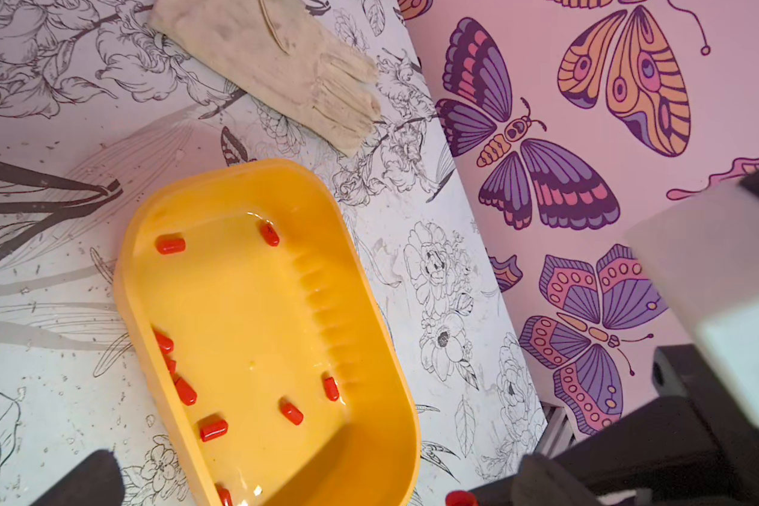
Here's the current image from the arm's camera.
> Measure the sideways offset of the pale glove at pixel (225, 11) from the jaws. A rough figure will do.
8 centimetres to the left
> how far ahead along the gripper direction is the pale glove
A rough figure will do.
35 centimetres
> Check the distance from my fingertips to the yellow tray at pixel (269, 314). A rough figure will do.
23 centimetres
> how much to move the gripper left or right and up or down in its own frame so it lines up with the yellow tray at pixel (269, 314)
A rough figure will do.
4 centimetres to the left, 10 centimetres down
